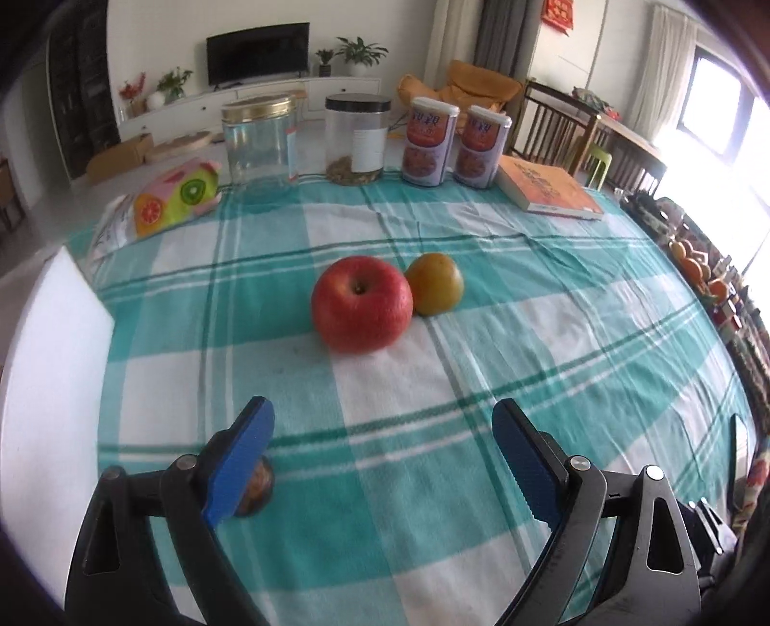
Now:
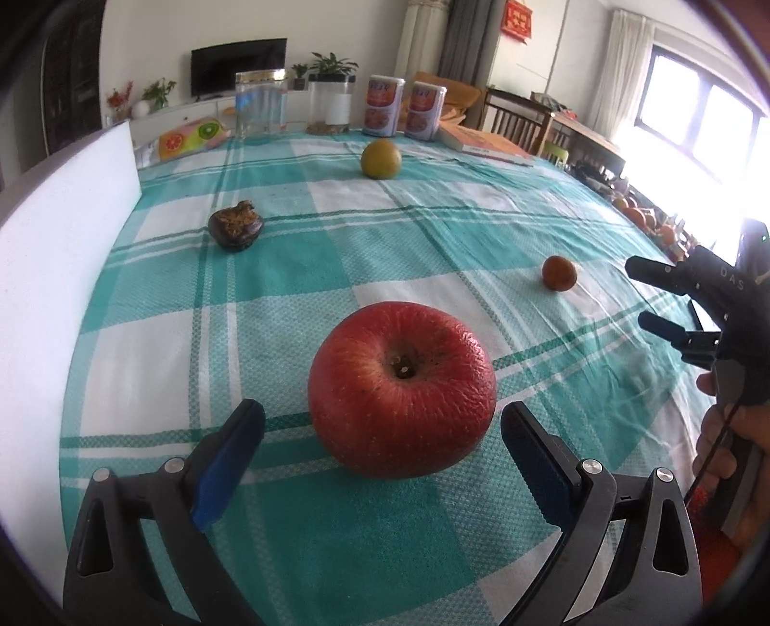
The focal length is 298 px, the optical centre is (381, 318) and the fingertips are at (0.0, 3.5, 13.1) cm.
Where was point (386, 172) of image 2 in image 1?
[440, 312]
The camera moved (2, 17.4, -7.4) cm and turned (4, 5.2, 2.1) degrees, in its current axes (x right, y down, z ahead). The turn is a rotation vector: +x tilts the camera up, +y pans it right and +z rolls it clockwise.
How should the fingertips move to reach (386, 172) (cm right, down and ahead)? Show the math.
Same point in image 1: (440, 312)
Lens distortion: too large to triangulate
Depth by eye ≈ 31.0 cm
Right of the camera ≈ 0.6 cm
Down from the camera ≈ -16.6 cm
From the fingertips = (right, down, depth) - fingertips = (0.6, -16.6, 31.0) - (0.0, 3.5, 13.1) = (0.6, -20.1, 17.9) cm
Is that point where the fingertips would close? no
